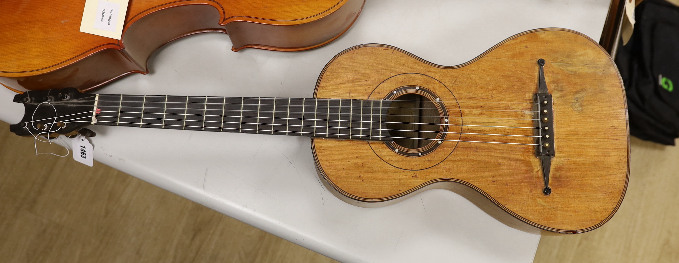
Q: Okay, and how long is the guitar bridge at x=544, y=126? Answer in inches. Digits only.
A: 7.4
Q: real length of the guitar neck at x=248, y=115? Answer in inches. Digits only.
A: 16.9
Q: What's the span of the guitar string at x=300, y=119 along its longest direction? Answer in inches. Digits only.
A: 27.6
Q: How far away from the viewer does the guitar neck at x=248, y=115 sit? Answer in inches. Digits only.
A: 24.4
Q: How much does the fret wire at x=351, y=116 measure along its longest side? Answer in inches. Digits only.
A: 2.3
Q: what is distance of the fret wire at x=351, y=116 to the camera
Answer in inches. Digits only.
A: 23.6
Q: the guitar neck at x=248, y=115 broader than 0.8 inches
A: yes
